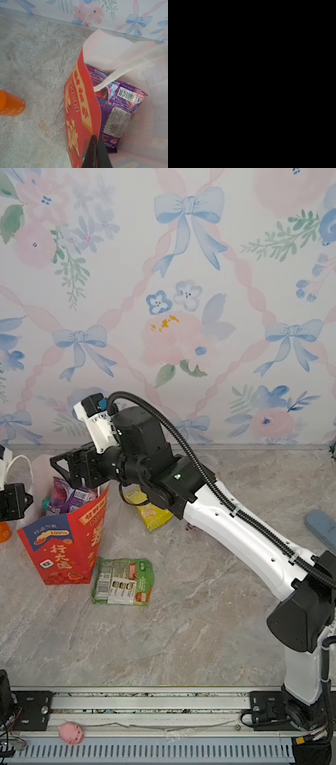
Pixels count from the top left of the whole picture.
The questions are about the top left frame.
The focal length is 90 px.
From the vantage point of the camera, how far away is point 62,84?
1.206 feet

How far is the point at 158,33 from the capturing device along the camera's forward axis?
1.757 feet

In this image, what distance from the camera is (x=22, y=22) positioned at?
41.0cm

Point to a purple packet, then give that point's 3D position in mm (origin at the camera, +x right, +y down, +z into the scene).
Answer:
[118, 110], at (70, 51, 181)

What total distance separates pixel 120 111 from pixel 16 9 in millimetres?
540

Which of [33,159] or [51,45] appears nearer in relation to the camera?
[33,159]

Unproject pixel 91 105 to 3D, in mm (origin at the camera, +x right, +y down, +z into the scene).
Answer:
(8, 21, 93)

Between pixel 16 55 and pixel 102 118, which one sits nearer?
pixel 102 118

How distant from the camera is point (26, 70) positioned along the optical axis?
35.9 cm

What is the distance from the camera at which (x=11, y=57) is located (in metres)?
0.363

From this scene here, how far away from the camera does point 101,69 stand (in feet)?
0.648

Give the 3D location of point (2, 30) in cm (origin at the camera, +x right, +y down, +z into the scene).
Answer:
(-28.3, -17.6, 38.5)

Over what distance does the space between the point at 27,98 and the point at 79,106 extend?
272mm

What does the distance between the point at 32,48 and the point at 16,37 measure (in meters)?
0.063

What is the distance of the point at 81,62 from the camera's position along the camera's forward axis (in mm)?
108

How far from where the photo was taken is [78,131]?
133 millimetres

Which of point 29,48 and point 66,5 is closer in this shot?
point 29,48

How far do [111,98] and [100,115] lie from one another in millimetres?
107
